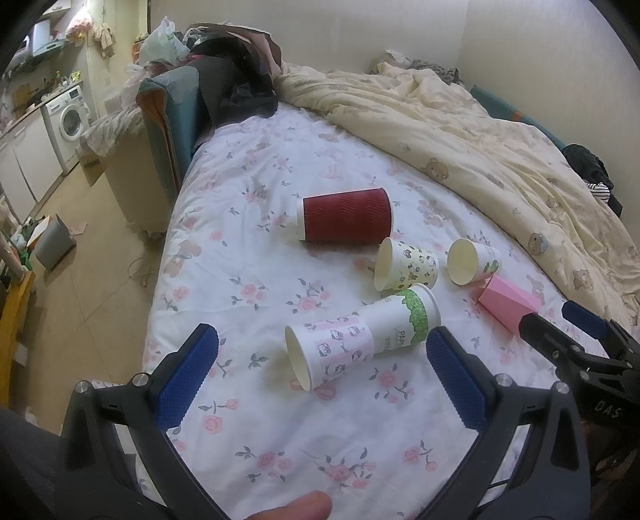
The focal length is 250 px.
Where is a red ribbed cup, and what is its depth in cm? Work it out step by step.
Position in the image: (354, 217)
Edges: (299, 225), (391, 214)
Size in pixels = √((391 - 299)² + (225 - 214)²) = 93 px
Actual size ≈ 12.4 cm
Distance from the camera = focal length · actual size / size in pixels = 250 · 12.4 / 93 = 33.3 cm
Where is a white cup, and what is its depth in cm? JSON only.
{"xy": [470, 261], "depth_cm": 31.5}
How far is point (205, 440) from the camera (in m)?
0.161
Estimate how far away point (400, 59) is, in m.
1.118
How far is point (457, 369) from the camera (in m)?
0.077
